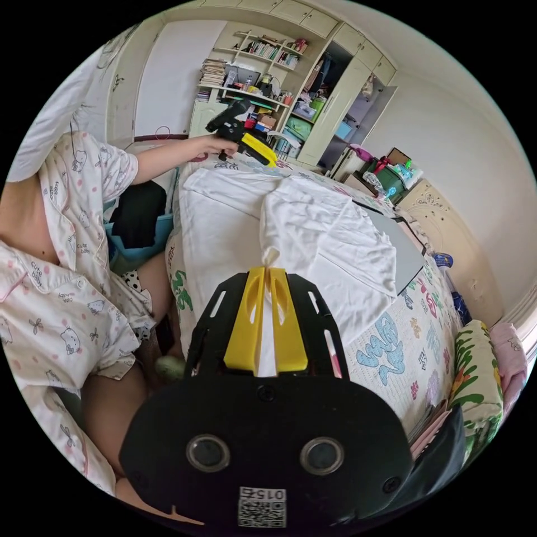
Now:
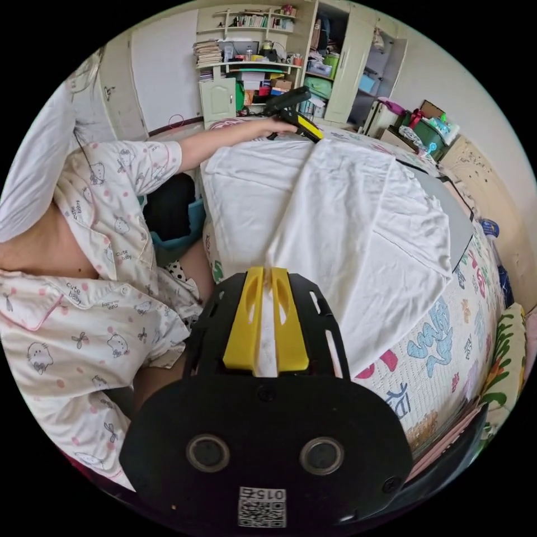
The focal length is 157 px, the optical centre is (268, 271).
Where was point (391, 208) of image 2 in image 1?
[341, 239]
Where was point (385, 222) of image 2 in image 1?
[333, 249]
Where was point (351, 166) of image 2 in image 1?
[310, 202]
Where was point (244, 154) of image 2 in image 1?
[219, 178]
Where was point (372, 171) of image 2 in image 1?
[328, 208]
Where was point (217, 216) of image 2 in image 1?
[187, 227]
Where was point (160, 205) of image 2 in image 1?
[131, 210]
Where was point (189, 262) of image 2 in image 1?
[147, 272]
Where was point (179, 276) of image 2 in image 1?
[135, 286]
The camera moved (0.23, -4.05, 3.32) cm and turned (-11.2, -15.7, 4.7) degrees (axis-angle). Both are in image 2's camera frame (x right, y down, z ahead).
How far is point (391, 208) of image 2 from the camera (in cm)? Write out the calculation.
In image 1: (341, 239)
Lens distortion: too large to triangulate
Estimated depth ≈ 33.7 cm
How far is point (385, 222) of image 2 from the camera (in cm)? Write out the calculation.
In image 1: (333, 249)
Lens distortion: too large to triangulate
Estimated depth ≈ 31.0 cm
